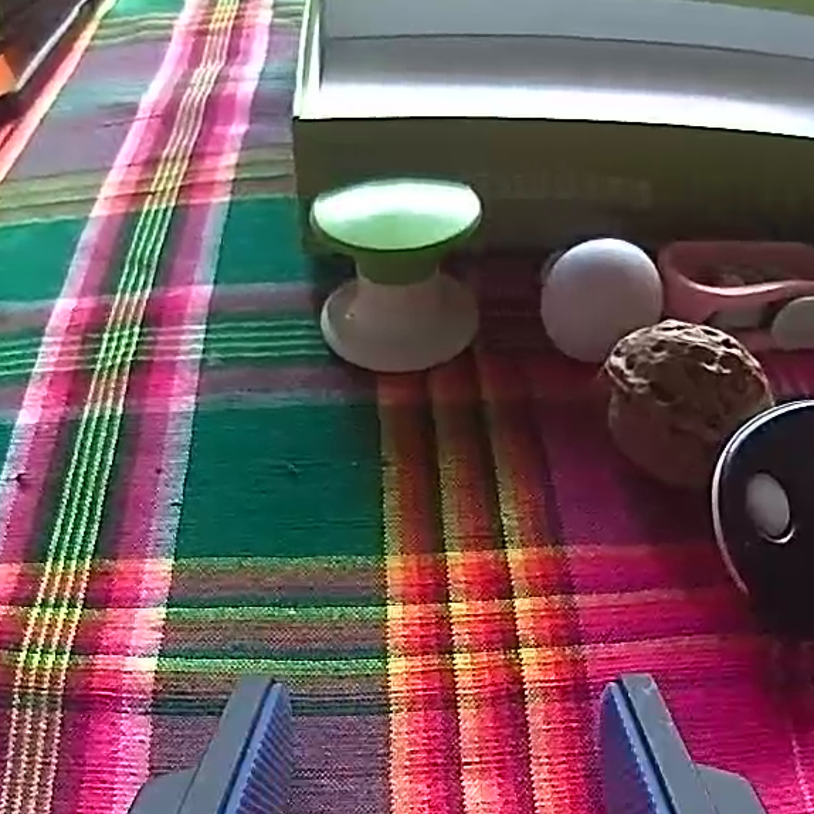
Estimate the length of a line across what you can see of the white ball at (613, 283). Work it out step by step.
Actual size ≈ 2.6 cm
Opposite edges: (546, 332), (650, 257)
Size in the image = √((650 - 546)² + (332 - 257)²) = 128 px
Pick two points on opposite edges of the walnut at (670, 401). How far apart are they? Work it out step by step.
Actual size ≈ 2.8 cm
Opposite edges: (626, 455), (726, 335)
Size in the image = √((726 - 626)² + (455 - 335)²) = 156 px
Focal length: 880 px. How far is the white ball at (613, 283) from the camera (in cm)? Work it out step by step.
Depth = focal length · actual size / size in the image = 880 · 2.6 / 128 = 17.9 cm
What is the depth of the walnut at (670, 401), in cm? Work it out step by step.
Depth = focal length · actual size / size in the image = 880 · 2.8 / 156 = 15.8 cm
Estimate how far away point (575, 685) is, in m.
0.132
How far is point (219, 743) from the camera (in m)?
0.100
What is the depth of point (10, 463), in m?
0.160
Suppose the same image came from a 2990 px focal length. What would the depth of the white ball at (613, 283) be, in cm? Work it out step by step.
Depth = focal length · actual size / size in the image = 2990 · 2.6 / 128 = 60.7 cm
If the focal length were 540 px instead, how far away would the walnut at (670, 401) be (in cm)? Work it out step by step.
Depth = focal length · actual size / size in the image = 540 · 2.8 / 156 = 9.7 cm
